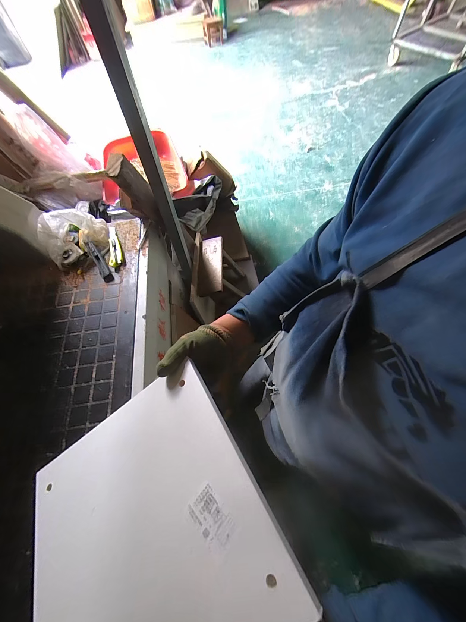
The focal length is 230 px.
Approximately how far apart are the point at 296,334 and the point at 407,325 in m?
0.14

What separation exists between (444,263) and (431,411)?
102 millimetres

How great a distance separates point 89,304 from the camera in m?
0.72

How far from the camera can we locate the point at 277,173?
2.36 metres

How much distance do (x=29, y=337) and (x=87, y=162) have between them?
42.02 inches

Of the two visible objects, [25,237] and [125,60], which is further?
[25,237]

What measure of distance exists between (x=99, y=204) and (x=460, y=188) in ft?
4.61

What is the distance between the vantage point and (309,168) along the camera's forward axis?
7.736ft

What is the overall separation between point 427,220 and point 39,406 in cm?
79.9

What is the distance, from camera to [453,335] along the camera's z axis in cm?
14.5

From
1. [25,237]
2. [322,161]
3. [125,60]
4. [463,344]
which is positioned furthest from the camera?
[322,161]

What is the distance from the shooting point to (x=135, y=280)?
744mm

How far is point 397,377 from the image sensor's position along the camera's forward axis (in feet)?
0.60

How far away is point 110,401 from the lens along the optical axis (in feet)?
1.89

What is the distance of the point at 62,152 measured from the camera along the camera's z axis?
46.06 inches

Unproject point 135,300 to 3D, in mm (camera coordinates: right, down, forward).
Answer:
(-299, -31, 711)

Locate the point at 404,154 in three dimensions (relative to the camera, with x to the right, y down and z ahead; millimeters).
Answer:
(139, -127, 188)

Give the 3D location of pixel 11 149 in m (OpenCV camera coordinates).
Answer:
(-1.123, -0.817, 1.178)

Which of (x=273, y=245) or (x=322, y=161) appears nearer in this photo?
(x=273, y=245)

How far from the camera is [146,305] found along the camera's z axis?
0.71m

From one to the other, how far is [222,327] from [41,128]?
1.56 metres

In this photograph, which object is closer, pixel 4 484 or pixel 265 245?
pixel 4 484

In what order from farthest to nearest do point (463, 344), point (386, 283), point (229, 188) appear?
point (229, 188)
point (386, 283)
point (463, 344)
